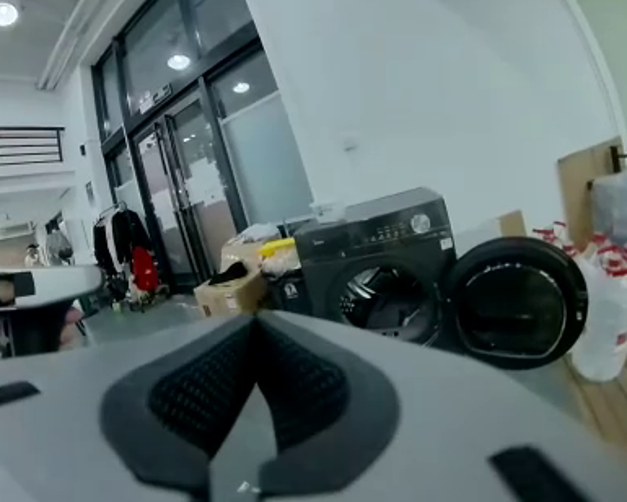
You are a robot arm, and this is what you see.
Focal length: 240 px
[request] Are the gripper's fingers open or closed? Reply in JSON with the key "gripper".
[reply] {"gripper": "closed"}
[request] How far is the point at [113, 201] from me, looking through this camera?
[reply] 10.7 ft.
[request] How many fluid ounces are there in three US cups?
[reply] Three US cups is 24 US fluid ounces.
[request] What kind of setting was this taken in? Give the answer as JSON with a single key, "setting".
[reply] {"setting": "indoor room with white walls and tall glass doors"}
[request] I'm trying to figure out if the machine at [380, 261] or the point at [385, 271] is closer to the camera. Which?
[reply] The machine at [380, 261].
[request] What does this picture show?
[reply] A wide-angle view past a gripper shows a dark front-loading laundry machine with its round door open against a white wall, with cardboard boxes, hanging clothes and tall glass doors to its left.
